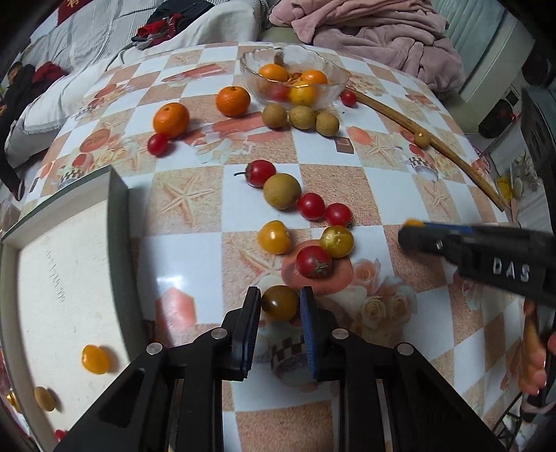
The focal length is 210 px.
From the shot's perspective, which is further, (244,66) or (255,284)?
(244,66)

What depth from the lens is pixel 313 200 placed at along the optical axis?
0.15 meters

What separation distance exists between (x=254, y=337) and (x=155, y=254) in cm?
9.9

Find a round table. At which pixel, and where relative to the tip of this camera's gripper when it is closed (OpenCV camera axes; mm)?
(348,181), offset (62, -86, 53)

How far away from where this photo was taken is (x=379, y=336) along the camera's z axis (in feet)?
0.44

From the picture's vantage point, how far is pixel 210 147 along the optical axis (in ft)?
0.59

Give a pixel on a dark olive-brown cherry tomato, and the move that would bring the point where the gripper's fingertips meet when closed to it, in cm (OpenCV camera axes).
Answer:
[280, 301], offset (0.0, 0.2, -1.2)

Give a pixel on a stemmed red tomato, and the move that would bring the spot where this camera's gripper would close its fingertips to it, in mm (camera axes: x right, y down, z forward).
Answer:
[261,172], offset (-14, -83, 23)

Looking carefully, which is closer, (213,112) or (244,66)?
(244,66)

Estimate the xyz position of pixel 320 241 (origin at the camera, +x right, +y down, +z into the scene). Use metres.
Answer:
(0.028, 0.003, 0.149)

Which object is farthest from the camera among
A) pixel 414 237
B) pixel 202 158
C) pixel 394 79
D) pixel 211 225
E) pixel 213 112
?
pixel 394 79

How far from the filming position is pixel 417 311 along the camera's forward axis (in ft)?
0.47

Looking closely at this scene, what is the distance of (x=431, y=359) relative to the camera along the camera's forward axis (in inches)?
5.03

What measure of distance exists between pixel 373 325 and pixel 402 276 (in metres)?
0.05

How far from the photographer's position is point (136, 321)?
0.352ft

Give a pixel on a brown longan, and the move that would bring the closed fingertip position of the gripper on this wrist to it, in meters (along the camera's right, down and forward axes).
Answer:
(281, 191), offset (0.001, -0.066, 0.013)

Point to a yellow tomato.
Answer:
[95, 359]

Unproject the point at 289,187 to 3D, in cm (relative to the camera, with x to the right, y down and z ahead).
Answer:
(0.7, -3.4, 14.5)

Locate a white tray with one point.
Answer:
(70, 278)

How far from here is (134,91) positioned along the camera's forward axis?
0.22 metres

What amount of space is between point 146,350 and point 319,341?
0.220 ft

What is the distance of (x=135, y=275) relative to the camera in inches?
5.10

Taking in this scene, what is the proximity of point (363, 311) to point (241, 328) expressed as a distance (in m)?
0.10
